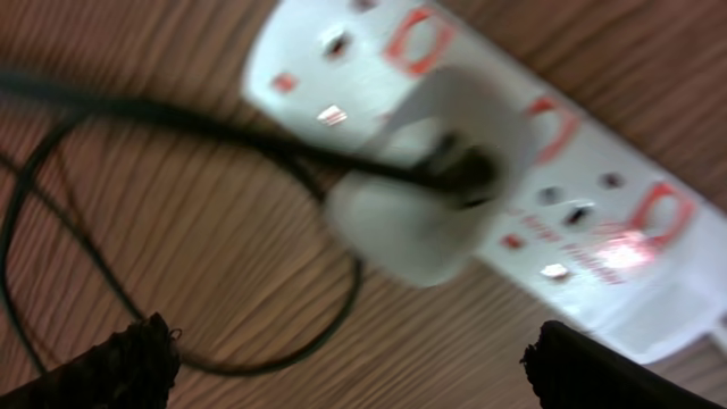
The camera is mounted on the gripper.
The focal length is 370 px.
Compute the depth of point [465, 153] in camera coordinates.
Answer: ~0.103 m
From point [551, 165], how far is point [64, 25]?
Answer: ~0.225 m
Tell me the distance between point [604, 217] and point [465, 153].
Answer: ~0.070 m
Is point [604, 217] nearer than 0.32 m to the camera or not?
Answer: yep
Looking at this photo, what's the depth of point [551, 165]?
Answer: ~0.131 m
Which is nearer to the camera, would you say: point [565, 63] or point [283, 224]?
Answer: point [565, 63]
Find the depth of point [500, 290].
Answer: ~0.179 m
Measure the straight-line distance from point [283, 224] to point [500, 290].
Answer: ~0.113 m
